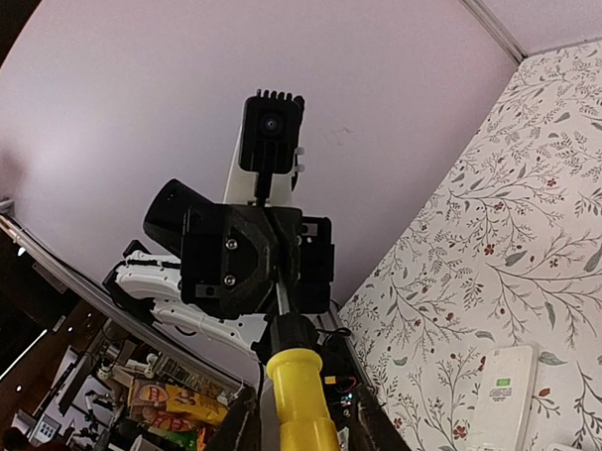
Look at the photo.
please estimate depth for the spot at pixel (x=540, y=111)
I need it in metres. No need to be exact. About 0.45 metres.
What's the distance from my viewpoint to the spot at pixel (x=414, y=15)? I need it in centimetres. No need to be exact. It's roughly 59 centimetres from the lens.
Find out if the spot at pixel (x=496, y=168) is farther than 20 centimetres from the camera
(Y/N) Y.
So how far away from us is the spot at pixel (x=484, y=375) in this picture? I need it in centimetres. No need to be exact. About 28 centimetres.
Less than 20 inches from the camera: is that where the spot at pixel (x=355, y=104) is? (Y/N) N.
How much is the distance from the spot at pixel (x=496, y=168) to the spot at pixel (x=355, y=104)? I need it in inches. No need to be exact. Somewhere around 11 inches.
